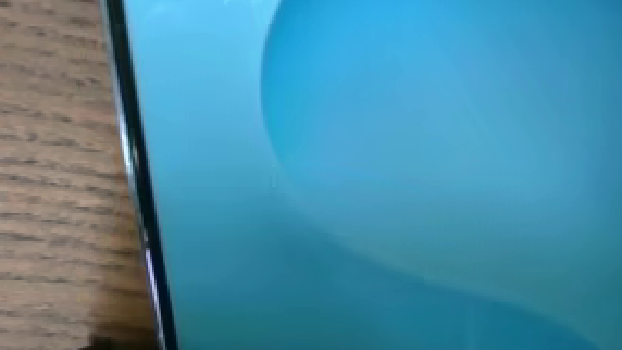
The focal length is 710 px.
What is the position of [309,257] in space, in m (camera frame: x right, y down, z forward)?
(0.000, 0.009, 0.081)

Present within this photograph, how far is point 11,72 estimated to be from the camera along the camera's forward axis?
0.278 ft

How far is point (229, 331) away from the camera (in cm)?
8.8

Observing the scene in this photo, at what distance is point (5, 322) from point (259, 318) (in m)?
0.038

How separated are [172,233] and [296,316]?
17 mm

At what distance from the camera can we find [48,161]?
0.294 feet

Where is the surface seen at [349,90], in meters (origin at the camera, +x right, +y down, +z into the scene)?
(0.004, -0.009, 0.072)

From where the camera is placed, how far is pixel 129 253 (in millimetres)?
94

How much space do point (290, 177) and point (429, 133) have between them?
0.016 meters

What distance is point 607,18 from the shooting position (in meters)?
0.065

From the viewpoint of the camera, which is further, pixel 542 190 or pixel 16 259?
pixel 16 259

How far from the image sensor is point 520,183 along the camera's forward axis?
0.073 metres

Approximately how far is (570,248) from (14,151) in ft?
0.216

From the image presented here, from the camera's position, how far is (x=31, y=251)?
3.79 inches

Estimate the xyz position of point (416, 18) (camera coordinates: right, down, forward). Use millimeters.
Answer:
(10, -15, 67)

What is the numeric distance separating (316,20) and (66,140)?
36mm

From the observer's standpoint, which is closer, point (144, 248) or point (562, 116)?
point (562, 116)

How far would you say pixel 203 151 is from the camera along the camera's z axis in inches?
3.07

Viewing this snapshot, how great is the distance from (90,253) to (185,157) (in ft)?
0.081

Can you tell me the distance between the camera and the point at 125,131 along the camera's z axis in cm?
8.6
